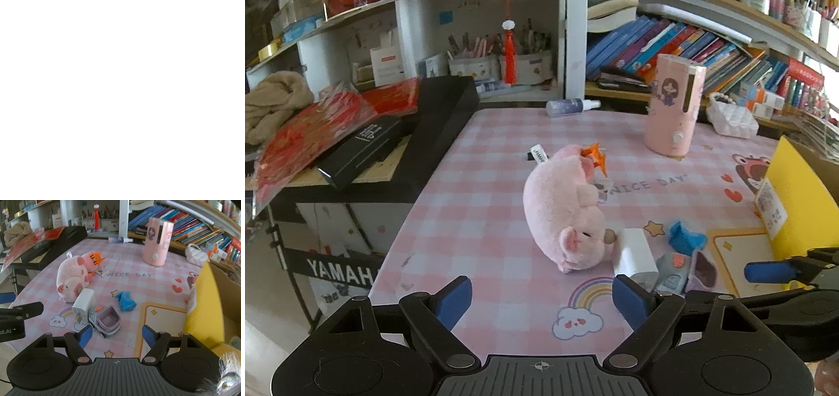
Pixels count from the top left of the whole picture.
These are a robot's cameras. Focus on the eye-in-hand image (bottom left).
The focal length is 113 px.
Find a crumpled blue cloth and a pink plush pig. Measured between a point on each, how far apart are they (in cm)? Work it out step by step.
Crumpled blue cloth: pixel (126, 301), depth ≈ 22.1 cm
Pink plush pig: pixel (71, 281), depth ≈ 21.2 cm
Difference in the image plane ≈ 11.8 cm
Depth difference = 22.1 - 21.2 = 0.9 cm
Distance = sqrt(difference in the image plane^2 + depth difference^2) = sqrt(11.8^2 + 0.9^2) = 11.8 cm
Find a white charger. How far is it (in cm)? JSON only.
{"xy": [83, 304], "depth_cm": 19.0}
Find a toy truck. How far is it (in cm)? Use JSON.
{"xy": [105, 320], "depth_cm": 18.1}
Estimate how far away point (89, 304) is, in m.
0.200
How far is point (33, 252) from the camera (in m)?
0.360
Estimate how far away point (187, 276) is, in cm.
33.5
